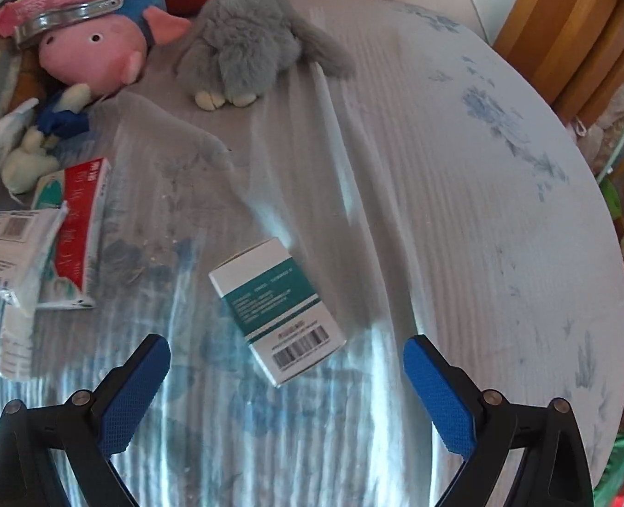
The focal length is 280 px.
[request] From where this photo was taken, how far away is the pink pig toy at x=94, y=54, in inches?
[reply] 5.6 inches
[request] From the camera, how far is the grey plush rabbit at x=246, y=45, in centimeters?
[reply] 16.4 centimeters
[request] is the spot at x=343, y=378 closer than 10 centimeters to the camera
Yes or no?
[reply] No
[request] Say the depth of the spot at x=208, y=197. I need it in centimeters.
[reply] 17.1 centimeters
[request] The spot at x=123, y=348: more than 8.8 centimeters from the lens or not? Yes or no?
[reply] Yes
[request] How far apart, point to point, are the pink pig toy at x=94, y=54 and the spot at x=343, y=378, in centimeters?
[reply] 31.0 centimeters
